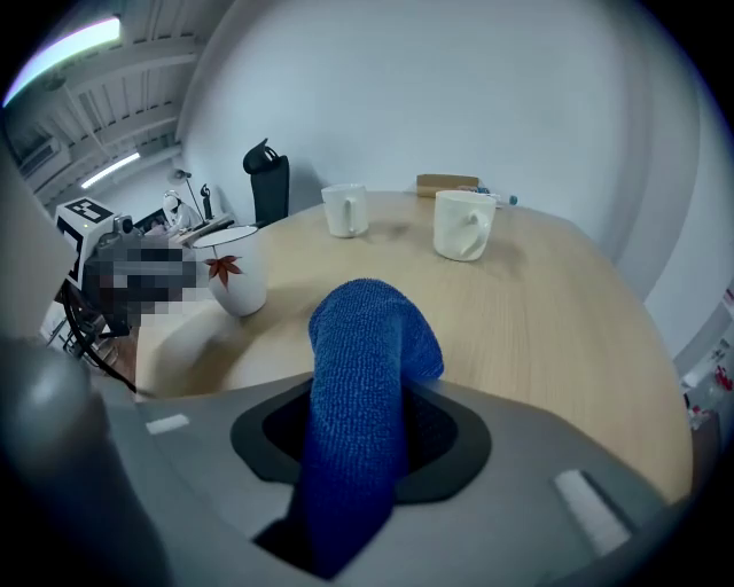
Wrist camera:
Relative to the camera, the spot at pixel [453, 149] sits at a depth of 51.7 centimeters.
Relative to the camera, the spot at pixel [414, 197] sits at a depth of 60.1 centimeters.
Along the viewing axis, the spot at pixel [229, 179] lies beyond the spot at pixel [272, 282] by 118.3 centimeters.
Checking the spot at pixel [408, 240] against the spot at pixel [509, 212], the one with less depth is the spot at pixel [408, 240].
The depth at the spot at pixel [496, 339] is 13.5 centimeters.
